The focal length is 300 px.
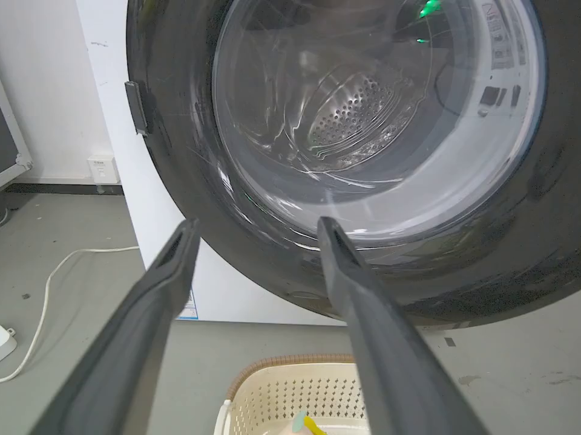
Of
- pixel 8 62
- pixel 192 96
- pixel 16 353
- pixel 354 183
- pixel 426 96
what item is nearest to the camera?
pixel 192 96

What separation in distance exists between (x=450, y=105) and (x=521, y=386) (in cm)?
54.2

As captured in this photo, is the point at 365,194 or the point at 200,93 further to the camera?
the point at 365,194

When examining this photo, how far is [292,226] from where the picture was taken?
44.0cm

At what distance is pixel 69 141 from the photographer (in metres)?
0.94

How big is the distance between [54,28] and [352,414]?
1178mm

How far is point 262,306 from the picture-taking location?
1.881 feet

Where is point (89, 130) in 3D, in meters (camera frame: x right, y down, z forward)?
(-0.675, -0.293, 0.919)

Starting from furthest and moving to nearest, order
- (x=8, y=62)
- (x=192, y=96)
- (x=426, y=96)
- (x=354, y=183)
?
(x=8, y=62) → (x=354, y=183) → (x=426, y=96) → (x=192, y=96)

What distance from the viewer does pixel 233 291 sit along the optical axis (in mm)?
548

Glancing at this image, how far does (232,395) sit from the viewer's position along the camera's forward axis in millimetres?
371

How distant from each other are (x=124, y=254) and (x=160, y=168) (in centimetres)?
55.3

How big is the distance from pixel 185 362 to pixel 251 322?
14.9 centimetres

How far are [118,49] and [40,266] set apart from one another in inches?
28.86

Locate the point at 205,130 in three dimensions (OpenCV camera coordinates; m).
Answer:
(-0.109, -0.111, 0.365)

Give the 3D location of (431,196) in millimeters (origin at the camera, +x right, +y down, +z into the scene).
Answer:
(207, -32, 453)

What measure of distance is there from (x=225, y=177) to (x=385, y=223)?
0.841 feet

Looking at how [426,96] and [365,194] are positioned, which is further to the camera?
[365,194]

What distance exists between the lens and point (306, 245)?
437mm

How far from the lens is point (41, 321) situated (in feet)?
1.99

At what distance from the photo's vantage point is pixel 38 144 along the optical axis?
939mm

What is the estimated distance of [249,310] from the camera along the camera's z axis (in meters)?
0.58

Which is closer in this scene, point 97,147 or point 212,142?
point 212,142
